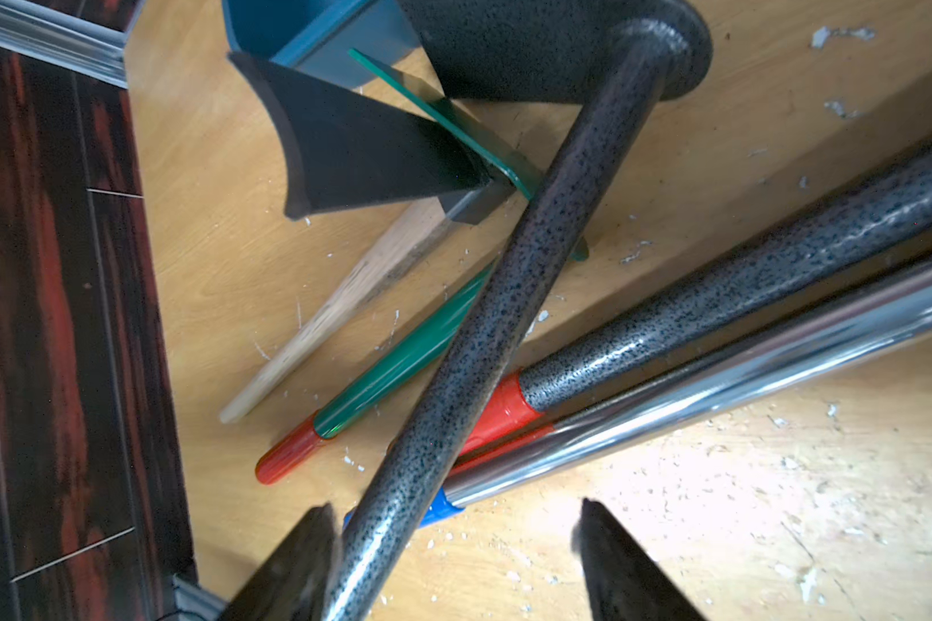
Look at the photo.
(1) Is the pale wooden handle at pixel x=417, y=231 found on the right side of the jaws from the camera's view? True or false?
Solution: False.
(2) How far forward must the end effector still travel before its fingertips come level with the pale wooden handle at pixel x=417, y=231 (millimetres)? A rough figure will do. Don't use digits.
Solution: One hundred fifty-two millimetres.
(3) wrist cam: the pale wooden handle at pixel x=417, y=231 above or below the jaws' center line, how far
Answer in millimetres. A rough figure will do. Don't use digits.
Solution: Twenty-five millimetres up.
